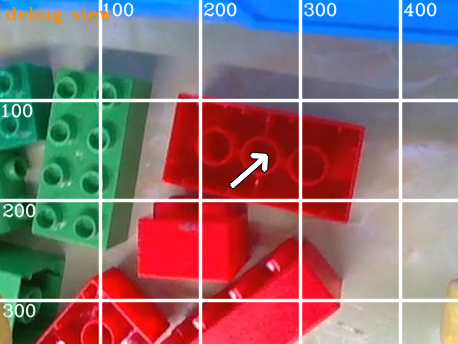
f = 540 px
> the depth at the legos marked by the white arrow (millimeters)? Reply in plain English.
The legos marked by the white arrow sits about 184 millimetres away.
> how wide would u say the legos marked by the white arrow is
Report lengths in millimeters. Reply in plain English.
Just about 32 millimetres.
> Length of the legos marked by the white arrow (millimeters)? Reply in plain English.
around 64 millimetres
